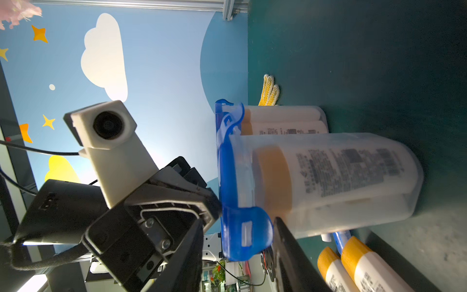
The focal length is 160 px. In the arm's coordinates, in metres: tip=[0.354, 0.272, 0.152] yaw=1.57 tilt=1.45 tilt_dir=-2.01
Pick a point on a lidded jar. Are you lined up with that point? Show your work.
Lidded jar: pixel (409, 202)
Where the gripper would land if lowered straight down: (433, 216)
Offset right in the picture ≈ -0.008 m
Offset up in the picture ≈ 0.006 m
Picture right, in the arm's axes = (cos(yaw), sin(yaw)) = (cos(1.57), sin(1.57)) = (0.001, 1.000)
Picture up, in the arm's axes = (-sin(yaw), cos(yaw)) = (-1.000, 0.001)
Move = offset right * picture right + offset up * picture up = -0.008 * (0.001, 1.000) + 0.006 * (-1.000, 0.001) = (-0.006, -0.008) m
Goal = tip + move = (0.354, 0.272) + (-0.006, -0.008) = (0.348, 0.264) m
Distance to move = sqrt((-0.006)^2 + (-0.008)^2) = 0.010 m
Lined up (within 0.02 m)? 0.010 < 0.02, so yes
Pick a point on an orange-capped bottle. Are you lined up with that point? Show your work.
Orange-capped bottle: pixel (341, 174)
Where the gripper would land if lowered straight down: (433, 216)
Offset right in the picture ≈ -0.008 m
Offset up in the picture ≈ 0.027 m
Picture right, in the arm's axes = (cos(yaw), sin(yaw)) = (cos(1.57), sin(1.57)) = (0.001, 1.000)
Picture up, in the arm's axes = (-sin(yaw), cos(yaw)) = (-1.000, 0.001)
Move = offset right * picture right + offset up * picture up = -0.008 * (0.001, 1.000) + 0.027 * (-1.000, 0.001) = (-0.027, -0.008) m
Goal = tip + move = (0.354, 0.272) + (-0.027, -0.008) = (0.327, 0.264) m
Distance to move = sqrt((-0.027)^2 + (-0.008)^2) = 0.028 m
Lined up (within 0.02 m)? 0.028 >= 0.02, so no
